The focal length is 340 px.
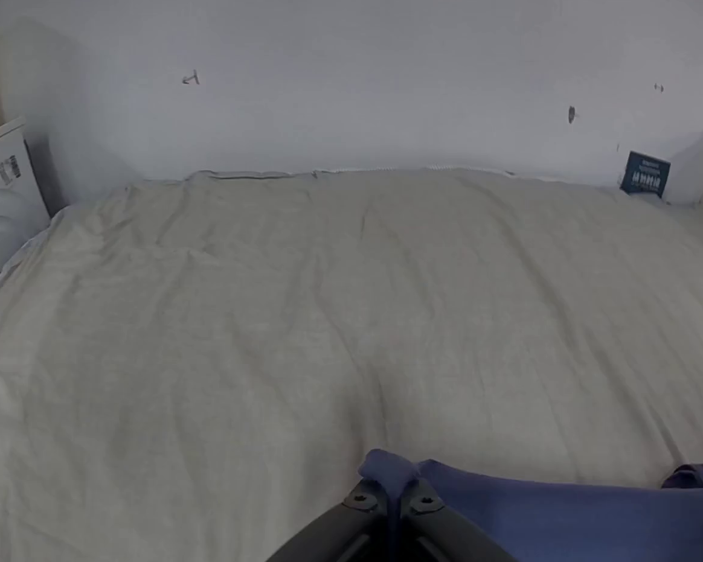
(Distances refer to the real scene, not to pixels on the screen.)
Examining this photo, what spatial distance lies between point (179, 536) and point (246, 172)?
78.0 cm

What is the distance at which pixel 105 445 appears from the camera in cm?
23.8

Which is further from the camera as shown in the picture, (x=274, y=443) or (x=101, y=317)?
(x=101, y=317)

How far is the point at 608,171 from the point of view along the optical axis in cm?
78.2

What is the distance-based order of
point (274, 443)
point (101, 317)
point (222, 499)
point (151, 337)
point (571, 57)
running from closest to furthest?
1. point (222, 499)
2. point (274, 443)
3. point (151, 337)
4. point (101, 317)
5. point (571, 57)

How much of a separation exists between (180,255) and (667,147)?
1260 mm

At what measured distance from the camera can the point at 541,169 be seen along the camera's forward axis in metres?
0.820

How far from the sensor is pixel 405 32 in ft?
2.213

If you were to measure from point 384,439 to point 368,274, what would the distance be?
0.219 meters

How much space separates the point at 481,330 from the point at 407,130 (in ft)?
2.137

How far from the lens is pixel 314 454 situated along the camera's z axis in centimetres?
23.1

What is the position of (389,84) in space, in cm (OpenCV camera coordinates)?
(7.6, -48.0, 75.3)

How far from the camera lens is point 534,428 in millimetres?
232

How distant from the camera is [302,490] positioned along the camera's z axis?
209 millimetres

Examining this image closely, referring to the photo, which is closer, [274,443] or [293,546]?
[293,546]

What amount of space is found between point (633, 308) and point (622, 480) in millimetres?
255

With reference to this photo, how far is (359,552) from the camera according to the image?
0.064m

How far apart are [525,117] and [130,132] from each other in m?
1.092

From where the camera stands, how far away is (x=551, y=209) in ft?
1.931

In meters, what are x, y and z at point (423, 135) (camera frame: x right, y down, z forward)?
(0.170, -0.373, 0.817)

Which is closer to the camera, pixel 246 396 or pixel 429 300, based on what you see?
pixel 246 396

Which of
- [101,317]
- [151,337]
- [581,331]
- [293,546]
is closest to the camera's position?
[293,546]

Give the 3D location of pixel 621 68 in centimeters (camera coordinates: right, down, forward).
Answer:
(67.2, -60.3, 61.0)
